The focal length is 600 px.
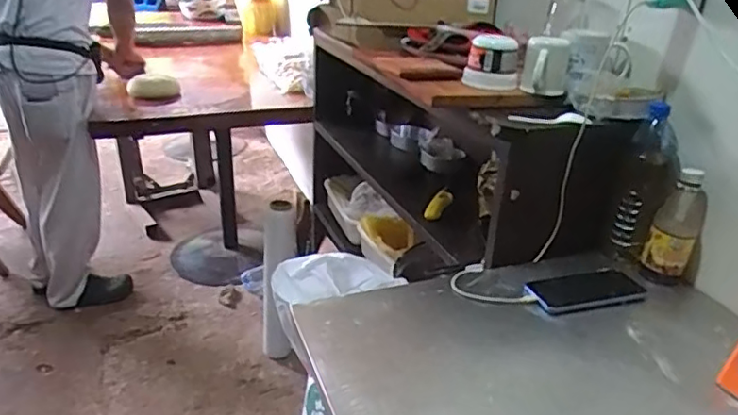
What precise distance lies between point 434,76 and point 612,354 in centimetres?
52.1

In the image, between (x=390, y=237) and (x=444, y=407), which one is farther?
(x=390, y=237)

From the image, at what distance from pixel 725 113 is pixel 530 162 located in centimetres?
26.6

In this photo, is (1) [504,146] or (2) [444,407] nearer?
(2) [444,407]

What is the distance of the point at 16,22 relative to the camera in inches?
58.59

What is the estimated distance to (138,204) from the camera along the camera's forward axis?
2725 millimetres

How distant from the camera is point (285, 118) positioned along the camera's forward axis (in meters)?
1.888

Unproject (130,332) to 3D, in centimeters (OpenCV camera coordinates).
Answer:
(-78.8, 41.3, 199.2)

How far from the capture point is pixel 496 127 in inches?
34.58

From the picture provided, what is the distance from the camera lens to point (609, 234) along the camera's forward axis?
3.214 feet

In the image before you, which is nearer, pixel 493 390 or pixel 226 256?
pixel 493 390

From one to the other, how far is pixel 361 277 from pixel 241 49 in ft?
6.203

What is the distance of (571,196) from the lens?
95.0 centimetres

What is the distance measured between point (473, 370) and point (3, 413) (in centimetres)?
143.4

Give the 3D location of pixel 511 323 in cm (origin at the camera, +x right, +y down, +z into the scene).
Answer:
(19.4, 15.8, 81.8)

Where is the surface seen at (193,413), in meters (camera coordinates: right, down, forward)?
(-0.484, 0.571, 1.667)

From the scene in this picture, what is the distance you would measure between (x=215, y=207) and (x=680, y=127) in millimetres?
2292

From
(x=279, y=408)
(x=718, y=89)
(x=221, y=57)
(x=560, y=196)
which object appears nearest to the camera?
(x=718, y=89)

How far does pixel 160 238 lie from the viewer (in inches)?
100.68

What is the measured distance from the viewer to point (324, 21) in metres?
1.523

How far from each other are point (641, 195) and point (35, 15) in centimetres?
137.5

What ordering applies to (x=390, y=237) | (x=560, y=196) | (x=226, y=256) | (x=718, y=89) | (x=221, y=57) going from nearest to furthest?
(x=718, y=89), (x=560, y=196), (x=390, y=237), (x=226, y=256), (x=221, y=57)

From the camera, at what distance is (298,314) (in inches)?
33.21
